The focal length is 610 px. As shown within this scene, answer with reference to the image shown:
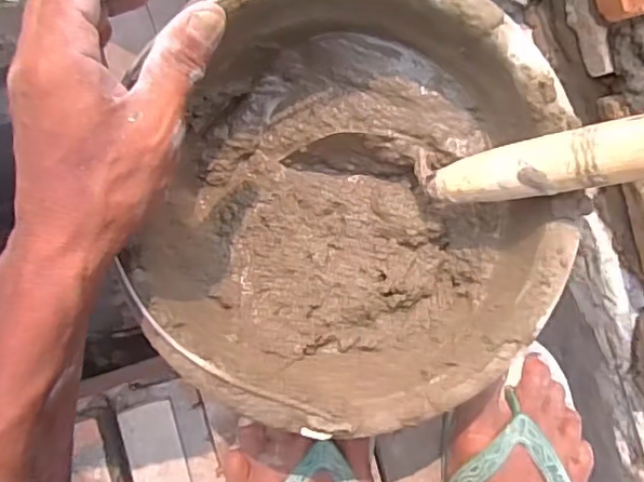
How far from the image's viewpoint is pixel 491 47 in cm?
32.9

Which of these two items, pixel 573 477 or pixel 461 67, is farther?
pixel 573 477

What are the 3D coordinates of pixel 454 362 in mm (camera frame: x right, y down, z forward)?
(71, 64, 346)

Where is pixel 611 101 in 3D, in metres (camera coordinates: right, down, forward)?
(0.305, -0.150, 0.648)

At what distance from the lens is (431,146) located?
387 mm

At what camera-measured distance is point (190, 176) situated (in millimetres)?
402

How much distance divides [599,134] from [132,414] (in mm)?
1909

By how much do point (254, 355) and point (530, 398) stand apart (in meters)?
0.235

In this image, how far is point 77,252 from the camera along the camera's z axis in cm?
26.4

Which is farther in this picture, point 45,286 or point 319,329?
point 319,329

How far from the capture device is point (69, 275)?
0.868ft

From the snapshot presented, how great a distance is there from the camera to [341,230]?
0.399 meters

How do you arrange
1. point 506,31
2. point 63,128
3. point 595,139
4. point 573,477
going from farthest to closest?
1. point 573,477
2. point 506,31
3. point 595,139
4. point 63,128

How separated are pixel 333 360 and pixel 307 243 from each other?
7.4 centimetres

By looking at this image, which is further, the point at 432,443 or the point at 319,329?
the point at 432,443

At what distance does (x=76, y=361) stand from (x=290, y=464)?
0.226 meters

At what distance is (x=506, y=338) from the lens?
0.338 metres

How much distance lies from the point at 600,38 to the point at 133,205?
55.1cm

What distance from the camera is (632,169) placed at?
0.283 metres

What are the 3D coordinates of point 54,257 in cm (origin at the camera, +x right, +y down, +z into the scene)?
(-11.6, 0.7, 26.2)

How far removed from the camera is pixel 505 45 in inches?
12.80

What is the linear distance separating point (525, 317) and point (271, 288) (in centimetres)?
15.2

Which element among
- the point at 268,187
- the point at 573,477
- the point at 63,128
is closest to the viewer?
the point at 63,128
